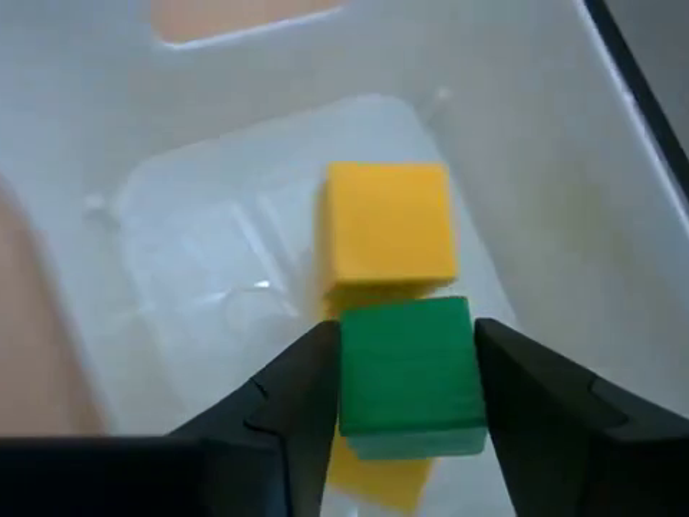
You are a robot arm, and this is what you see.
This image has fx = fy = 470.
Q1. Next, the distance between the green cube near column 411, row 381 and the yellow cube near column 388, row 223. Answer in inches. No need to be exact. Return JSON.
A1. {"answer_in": 2}

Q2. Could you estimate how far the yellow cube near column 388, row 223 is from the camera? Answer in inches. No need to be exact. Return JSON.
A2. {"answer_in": 5}

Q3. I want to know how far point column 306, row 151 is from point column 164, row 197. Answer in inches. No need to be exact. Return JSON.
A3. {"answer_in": 2}

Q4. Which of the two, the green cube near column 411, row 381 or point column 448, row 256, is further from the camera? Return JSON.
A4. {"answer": "point column 448, row 256"}

